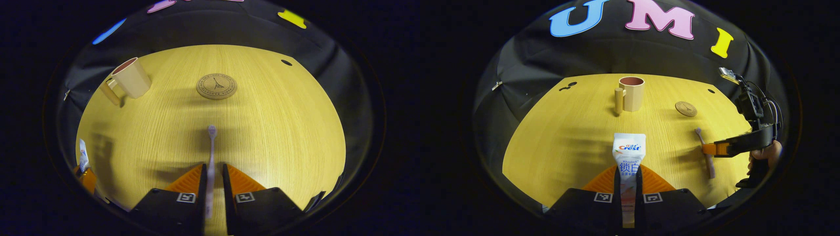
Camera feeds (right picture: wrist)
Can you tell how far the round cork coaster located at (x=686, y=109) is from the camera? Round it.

37 centimeters

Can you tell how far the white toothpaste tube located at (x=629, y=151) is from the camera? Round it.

14 centimeters

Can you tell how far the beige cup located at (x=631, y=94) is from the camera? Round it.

29 centimeters

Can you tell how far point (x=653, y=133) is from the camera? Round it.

29 centimeters

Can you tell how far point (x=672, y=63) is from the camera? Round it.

48 centimeters

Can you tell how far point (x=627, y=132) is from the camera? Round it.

28 centimeters

